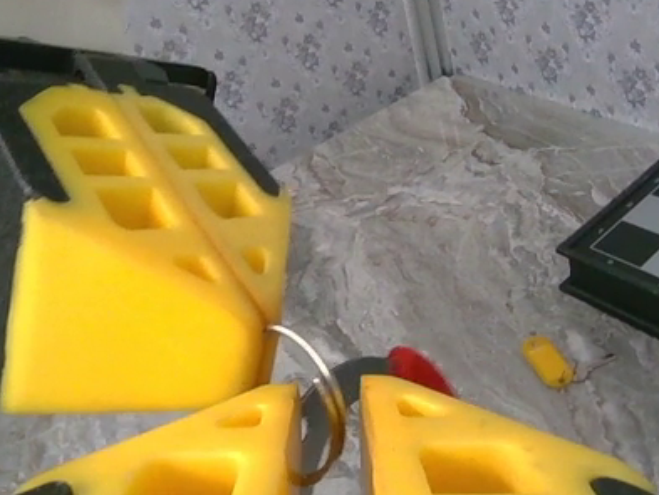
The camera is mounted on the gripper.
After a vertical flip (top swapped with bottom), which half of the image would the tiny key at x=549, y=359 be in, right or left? Right.
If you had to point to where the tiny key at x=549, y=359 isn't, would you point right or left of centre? Left.
